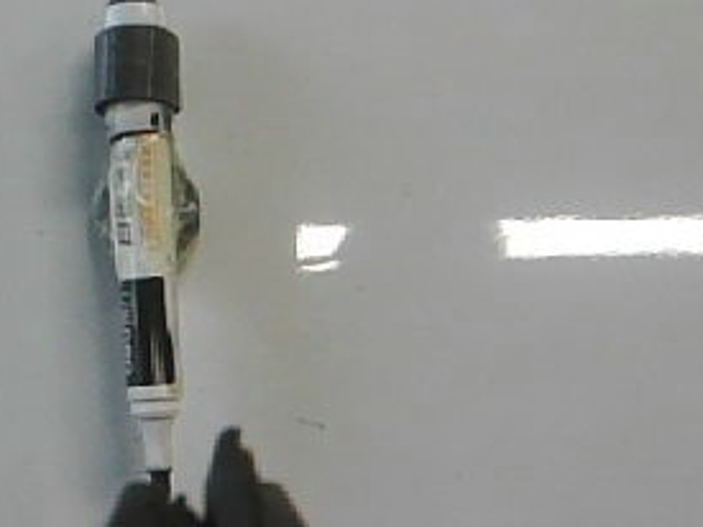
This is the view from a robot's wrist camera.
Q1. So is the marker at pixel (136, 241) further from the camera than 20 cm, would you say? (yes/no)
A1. yes

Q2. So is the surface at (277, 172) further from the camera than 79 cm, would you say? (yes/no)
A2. no

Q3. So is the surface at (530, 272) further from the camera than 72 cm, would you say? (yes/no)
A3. no

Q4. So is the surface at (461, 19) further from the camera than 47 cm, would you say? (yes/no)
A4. no

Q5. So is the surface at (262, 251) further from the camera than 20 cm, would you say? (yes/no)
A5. yes

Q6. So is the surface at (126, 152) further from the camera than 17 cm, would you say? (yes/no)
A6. yes

